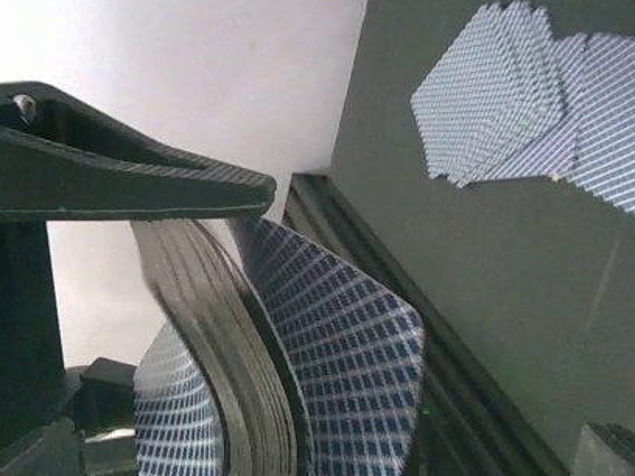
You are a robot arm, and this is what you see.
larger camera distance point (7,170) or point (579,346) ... point (579,346)
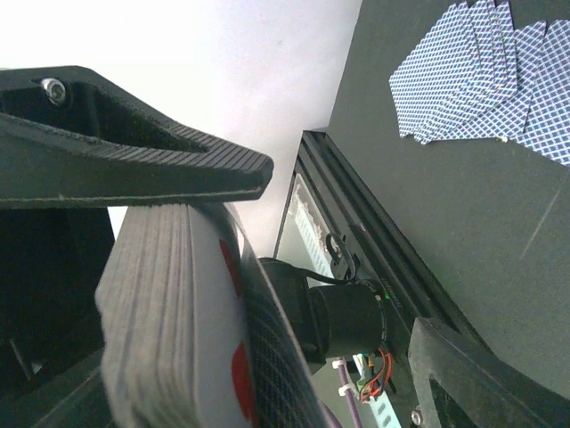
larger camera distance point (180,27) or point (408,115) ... point (180,27)
